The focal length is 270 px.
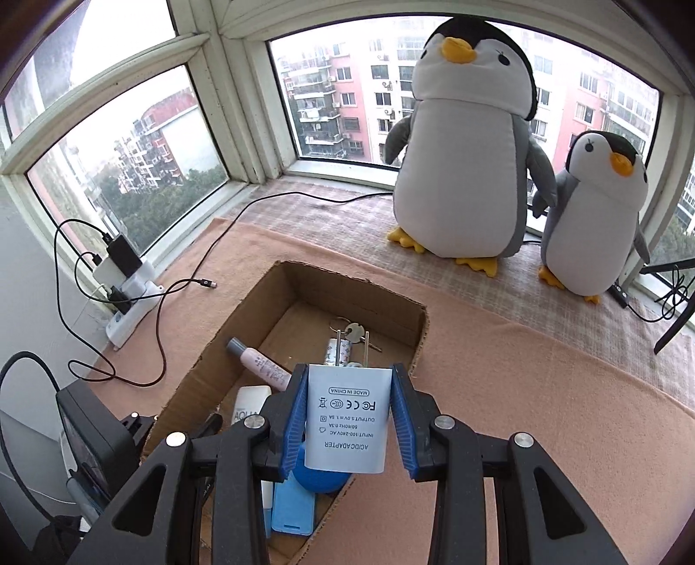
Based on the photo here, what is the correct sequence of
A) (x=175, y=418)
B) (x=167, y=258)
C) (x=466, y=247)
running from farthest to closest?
(x=167, y=258) > (x=466, y=247) > (x=175, y=418)

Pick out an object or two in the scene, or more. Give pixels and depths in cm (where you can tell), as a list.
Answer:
- white AC adapter (347,426): 10.4 cm
- black stand leg (675,329)
- box (347,296): 26.2 cm

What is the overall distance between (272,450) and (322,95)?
524mm

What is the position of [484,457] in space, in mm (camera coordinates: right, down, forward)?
(41, 47, 64)

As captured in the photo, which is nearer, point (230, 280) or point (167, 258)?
point (230, 280)

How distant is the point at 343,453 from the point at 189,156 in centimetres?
57.1

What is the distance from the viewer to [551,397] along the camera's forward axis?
20.3 cm

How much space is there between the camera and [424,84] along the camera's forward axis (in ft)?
0.651

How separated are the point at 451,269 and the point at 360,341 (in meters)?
0.150

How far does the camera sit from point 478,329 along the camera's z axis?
0.861 ft

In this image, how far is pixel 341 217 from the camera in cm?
41.1

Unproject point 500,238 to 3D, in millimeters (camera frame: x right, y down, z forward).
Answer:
(177, -74, 272)

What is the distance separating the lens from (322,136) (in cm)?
46.0

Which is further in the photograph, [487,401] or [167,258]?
[167,258]

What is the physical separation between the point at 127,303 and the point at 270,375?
301mm

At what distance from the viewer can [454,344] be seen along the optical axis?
25.8 centimetres

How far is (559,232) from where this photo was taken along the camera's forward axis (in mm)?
236

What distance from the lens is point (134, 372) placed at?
28.8 centimetres
